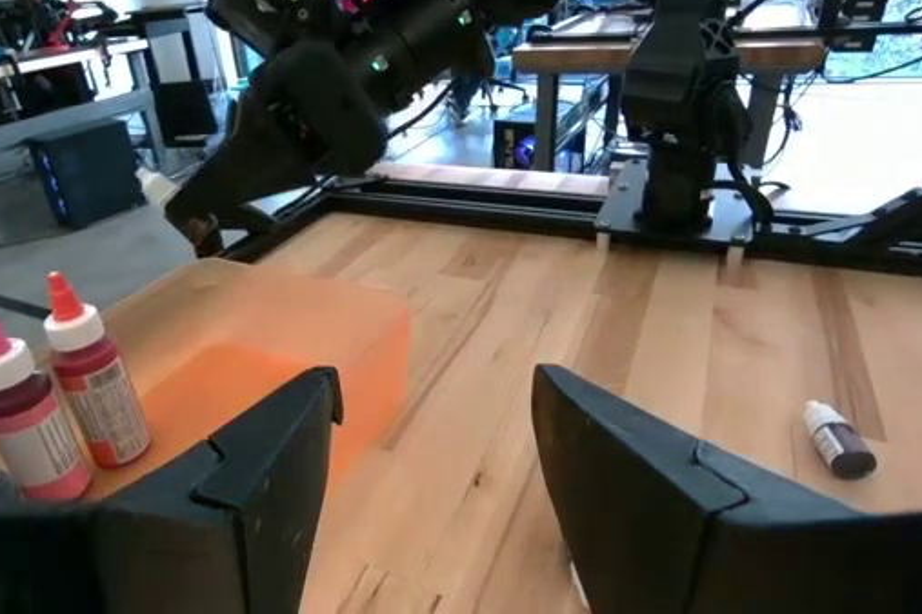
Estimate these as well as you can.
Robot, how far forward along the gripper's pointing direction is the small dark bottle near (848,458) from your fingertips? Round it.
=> 14 cm
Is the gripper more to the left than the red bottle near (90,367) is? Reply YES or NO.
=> NO
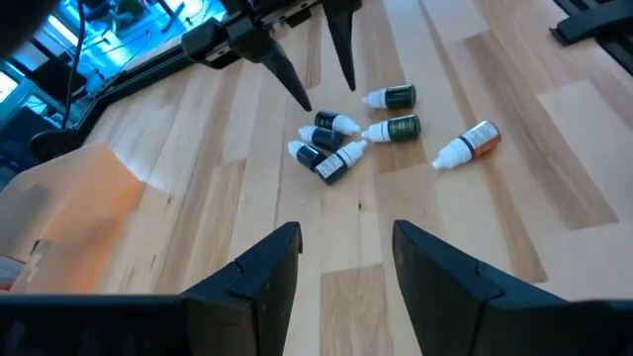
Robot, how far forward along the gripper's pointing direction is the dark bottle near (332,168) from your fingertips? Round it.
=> 15 cm
